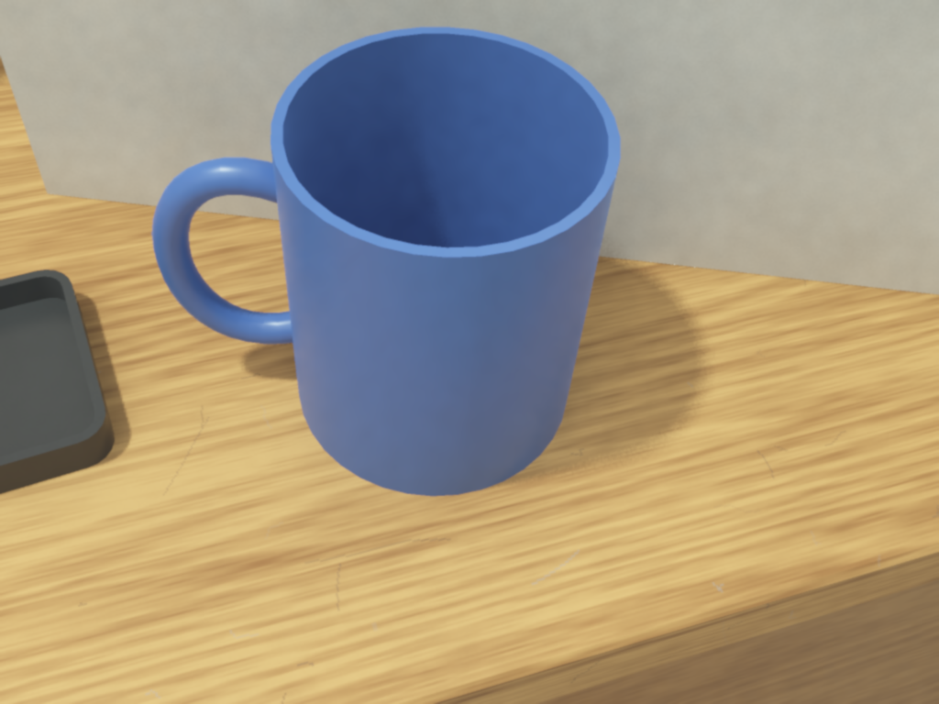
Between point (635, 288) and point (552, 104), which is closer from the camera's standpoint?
point (552, 104)

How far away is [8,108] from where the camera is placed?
422mm

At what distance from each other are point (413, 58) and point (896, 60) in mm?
142

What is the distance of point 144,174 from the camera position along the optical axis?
381mm

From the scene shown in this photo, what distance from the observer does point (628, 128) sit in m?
0.34

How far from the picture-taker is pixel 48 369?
340mm

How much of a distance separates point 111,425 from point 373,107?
0.412 ft

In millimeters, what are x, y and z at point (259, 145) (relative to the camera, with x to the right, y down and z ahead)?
(-72, -71, 364)

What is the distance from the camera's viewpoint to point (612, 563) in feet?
1.02

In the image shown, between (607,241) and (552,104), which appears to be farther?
(607,241)

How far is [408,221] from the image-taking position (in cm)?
34.8

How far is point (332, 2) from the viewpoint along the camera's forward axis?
0.32 meters

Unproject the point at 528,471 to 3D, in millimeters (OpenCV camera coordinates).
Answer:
(18, 37, 330)

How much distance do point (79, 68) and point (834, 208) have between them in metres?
0.26

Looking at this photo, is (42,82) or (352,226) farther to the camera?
(42,82)

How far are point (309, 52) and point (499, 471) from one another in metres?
0.14

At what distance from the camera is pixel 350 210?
1.087ft
